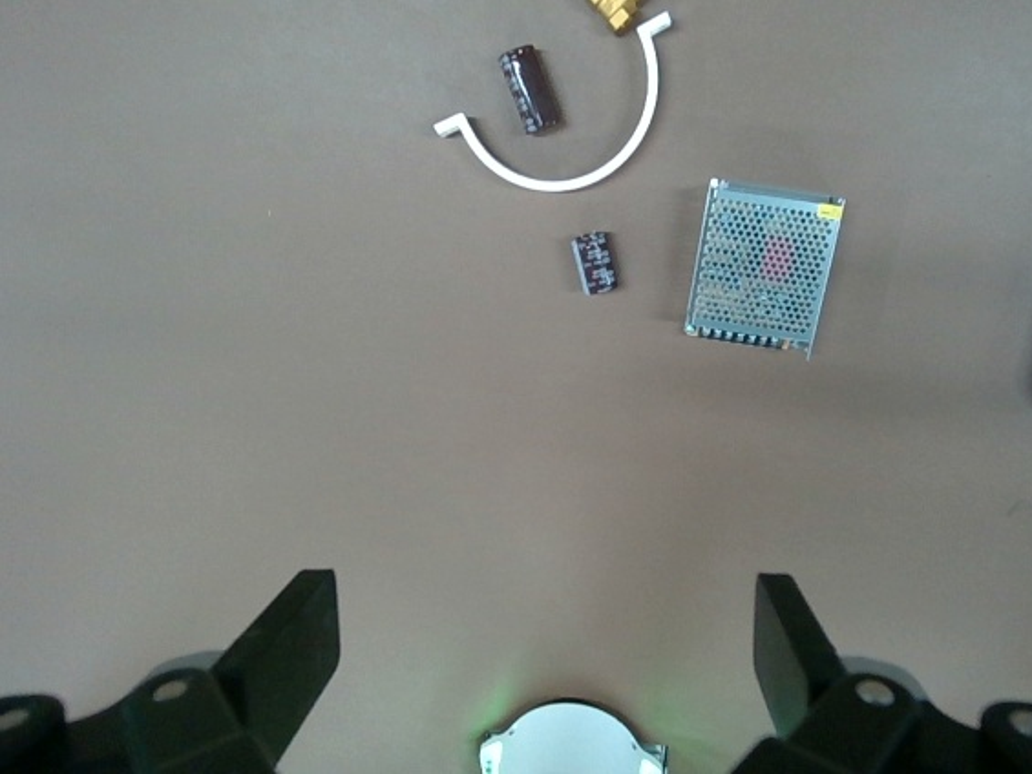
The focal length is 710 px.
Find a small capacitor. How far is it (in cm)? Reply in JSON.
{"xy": [521, 62], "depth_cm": 53.4}
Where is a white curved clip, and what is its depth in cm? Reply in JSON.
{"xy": [457, 125], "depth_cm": 55.0}
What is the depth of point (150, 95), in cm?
58.1
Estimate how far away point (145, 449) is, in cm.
67.0
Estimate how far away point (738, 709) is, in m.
0.707
